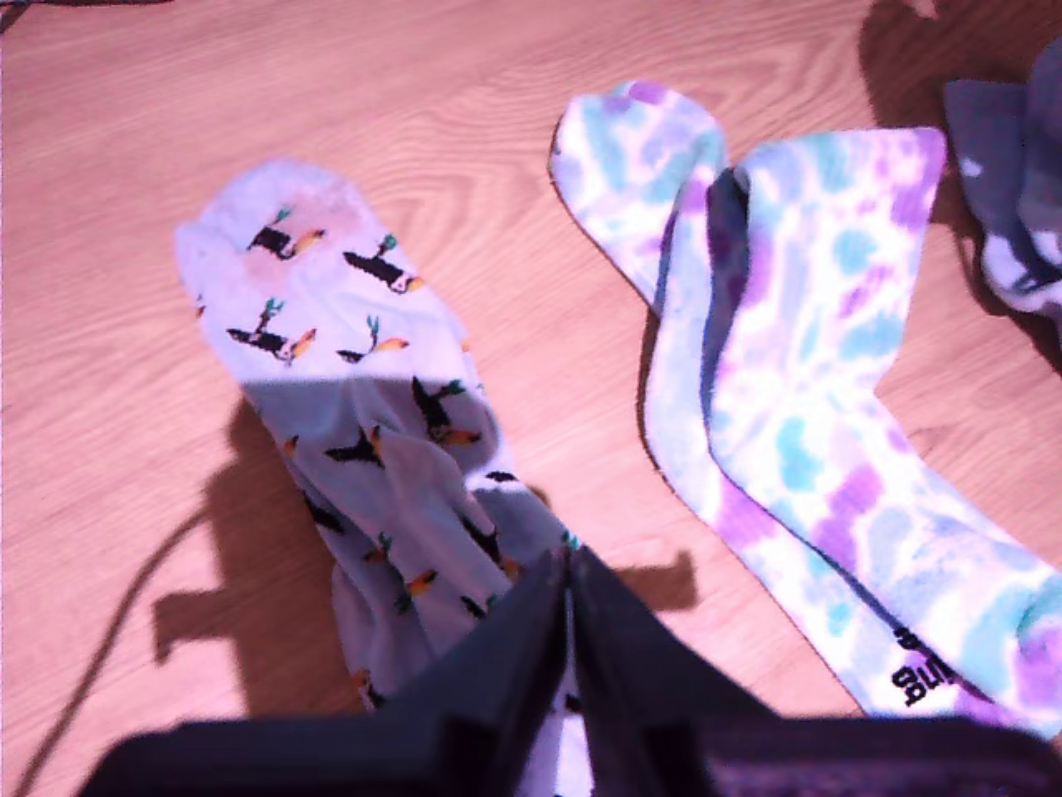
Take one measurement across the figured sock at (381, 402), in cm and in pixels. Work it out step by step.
Real size ≈ 7.4 cm
Endpoints: (283, 454), (470, 357)
Apparent size = √((470 − 283)² + (454 − 357)²) = 211 px
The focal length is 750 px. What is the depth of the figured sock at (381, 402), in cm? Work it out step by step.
Distance = focal length × real size ÷ apparent size = 750 × 7.4 ÷ 211 = 26.3 cm
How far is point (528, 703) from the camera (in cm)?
8.9
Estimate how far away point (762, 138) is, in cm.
35.1
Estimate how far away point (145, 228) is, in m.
0.300
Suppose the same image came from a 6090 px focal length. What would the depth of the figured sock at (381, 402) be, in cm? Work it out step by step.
Distance = focal length × real size ÷ apparent size = 6090 × 7.4 ÷ 211 = 213.6 cm
